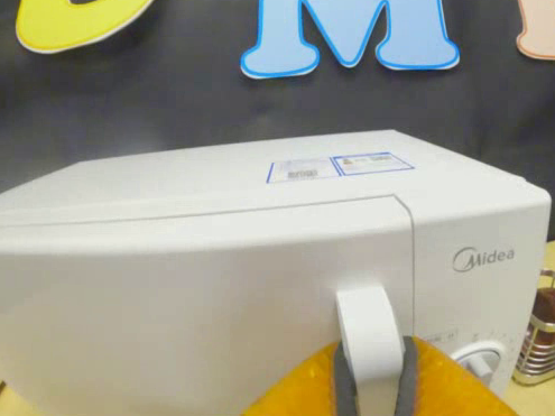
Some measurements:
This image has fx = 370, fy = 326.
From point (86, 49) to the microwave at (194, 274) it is 52.2 cm.
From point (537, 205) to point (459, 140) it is 45.6 cm.
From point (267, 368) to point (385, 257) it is 8.6 cm.
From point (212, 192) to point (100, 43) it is 46.6 cm.
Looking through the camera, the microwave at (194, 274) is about 14.1 cm away.
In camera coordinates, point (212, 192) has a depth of 18.5 cm.
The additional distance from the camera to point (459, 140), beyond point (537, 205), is 39.8 cm.
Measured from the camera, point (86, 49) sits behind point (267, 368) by 30.2 cm.
